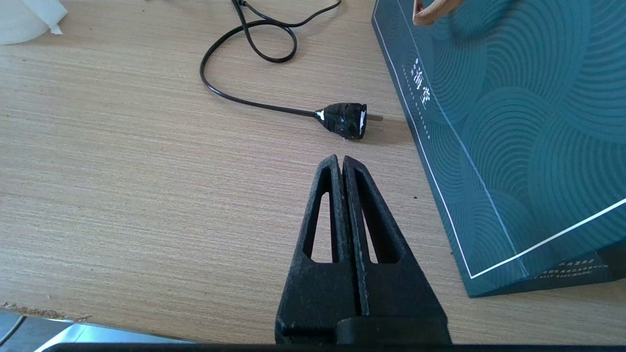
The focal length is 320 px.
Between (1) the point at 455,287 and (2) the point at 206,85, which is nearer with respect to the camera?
(1) the point at 455,287

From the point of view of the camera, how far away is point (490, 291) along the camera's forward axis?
0.170 metres

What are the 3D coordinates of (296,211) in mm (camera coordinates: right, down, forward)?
(-12, 23, 213)

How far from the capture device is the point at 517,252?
0.485 feet

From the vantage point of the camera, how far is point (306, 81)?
0.274 m

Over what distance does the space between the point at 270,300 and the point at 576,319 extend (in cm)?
18.1

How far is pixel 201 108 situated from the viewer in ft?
0.833

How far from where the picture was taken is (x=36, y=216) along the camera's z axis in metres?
0.203

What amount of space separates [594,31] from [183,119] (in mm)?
244

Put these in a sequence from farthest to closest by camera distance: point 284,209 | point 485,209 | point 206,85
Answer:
point 206,85 → point 284,209 → point 485,209

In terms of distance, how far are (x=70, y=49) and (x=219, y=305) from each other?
276 millimetres

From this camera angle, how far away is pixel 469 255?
184 millimetres

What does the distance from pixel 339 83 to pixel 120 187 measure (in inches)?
7.43

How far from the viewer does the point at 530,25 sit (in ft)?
0.426

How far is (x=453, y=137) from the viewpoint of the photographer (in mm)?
192

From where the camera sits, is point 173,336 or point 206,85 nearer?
point 173,336

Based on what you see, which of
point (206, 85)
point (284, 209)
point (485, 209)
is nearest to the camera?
point (485, 209)

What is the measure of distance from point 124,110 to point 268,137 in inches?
4.72

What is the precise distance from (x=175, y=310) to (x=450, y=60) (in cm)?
21.6

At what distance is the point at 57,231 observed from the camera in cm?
19.9

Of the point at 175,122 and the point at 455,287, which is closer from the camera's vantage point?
the point at 455,287

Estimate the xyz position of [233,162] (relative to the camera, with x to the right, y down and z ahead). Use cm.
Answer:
(-6.0, -1.1, 23.0)

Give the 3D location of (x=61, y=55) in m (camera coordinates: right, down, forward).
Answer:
(-0.229, -0.110, 0.281)
